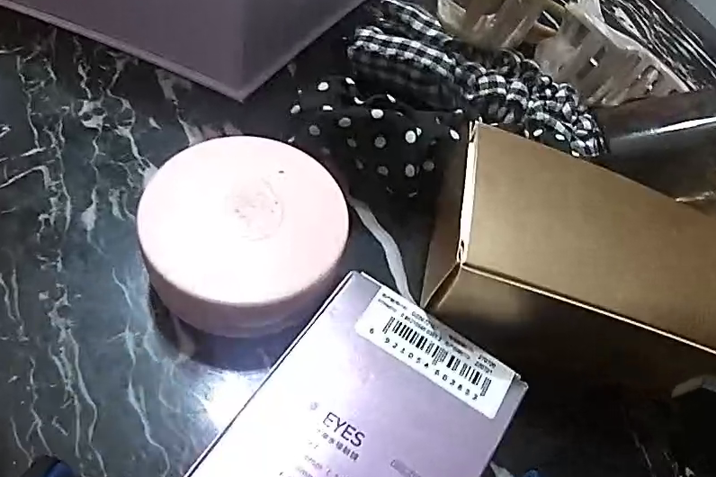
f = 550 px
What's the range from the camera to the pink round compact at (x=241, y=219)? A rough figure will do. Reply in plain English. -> From the viewpoint of this photo, the pink round compact at (x=241, y=219) is 5 in away.
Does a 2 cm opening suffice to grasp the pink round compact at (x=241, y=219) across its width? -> Nope
